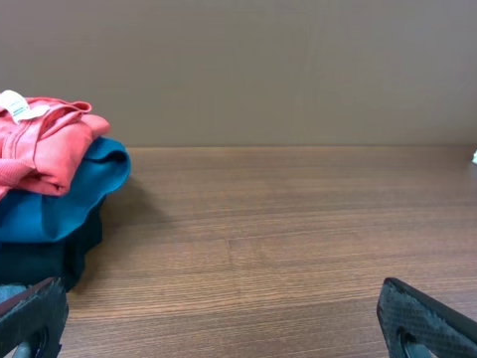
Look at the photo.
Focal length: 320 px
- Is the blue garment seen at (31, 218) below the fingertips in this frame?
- No.
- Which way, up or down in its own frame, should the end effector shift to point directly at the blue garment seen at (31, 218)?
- Go down.
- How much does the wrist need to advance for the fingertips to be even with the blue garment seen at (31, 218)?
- Around 151 mm forward.
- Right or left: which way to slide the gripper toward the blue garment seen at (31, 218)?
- Going by the photo, left.
